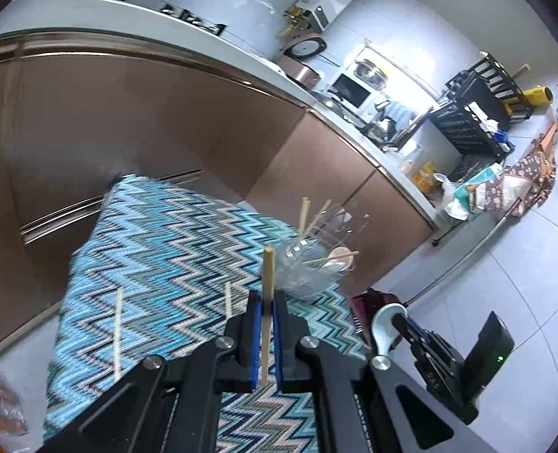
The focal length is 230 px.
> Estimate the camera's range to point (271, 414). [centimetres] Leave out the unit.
26.3
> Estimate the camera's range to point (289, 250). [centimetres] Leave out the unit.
42.4
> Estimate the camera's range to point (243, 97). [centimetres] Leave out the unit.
57.8
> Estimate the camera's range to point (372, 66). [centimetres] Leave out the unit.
125.6
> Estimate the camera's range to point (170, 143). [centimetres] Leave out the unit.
48.3
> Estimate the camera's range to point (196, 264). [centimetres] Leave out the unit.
39.2
